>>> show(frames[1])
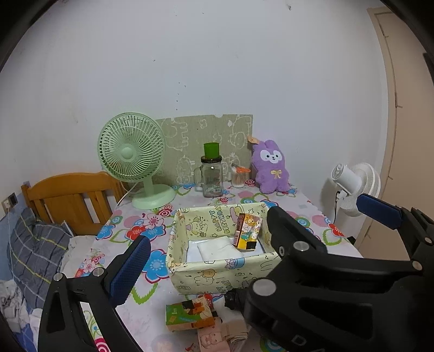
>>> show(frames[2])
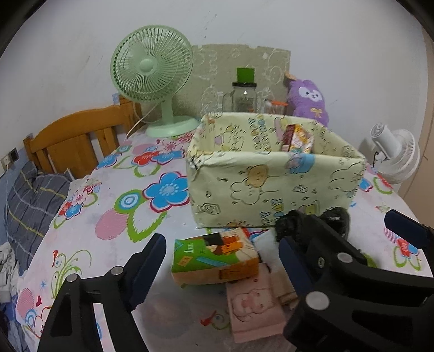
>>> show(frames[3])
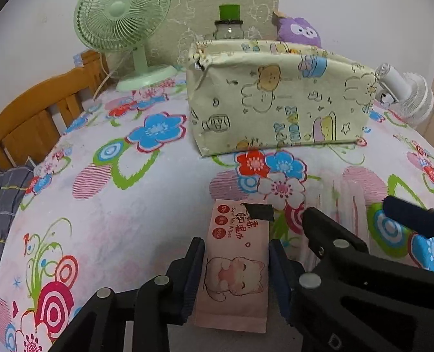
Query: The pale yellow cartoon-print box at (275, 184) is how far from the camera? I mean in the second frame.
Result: 15.5 cm
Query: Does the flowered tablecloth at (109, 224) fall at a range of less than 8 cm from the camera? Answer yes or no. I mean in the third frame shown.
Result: no
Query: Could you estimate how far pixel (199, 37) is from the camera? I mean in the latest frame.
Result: 50.3 cm
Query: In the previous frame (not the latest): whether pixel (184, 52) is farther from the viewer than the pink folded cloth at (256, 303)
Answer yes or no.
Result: yes
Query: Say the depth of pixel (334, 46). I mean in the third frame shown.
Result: 52.7 cm
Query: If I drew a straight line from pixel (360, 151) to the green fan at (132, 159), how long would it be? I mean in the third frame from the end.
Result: 118.4 cm
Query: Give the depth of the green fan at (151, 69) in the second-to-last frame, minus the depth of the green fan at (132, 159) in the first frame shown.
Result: -8.4 cm
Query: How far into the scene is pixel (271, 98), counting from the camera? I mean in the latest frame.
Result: 15.3 cm
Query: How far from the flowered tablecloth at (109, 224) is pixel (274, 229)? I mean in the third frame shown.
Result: 13.1 cm
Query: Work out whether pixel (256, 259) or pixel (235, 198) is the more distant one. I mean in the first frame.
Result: pixel (235, 198)
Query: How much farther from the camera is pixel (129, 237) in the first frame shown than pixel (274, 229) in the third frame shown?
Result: 26.4 cm
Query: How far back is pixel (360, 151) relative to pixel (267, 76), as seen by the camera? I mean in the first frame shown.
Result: 20.0 cm
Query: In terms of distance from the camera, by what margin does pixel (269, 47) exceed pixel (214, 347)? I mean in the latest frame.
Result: 16.2 cm
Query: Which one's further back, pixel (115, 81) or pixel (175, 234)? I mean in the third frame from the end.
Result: pixel (115, 81)
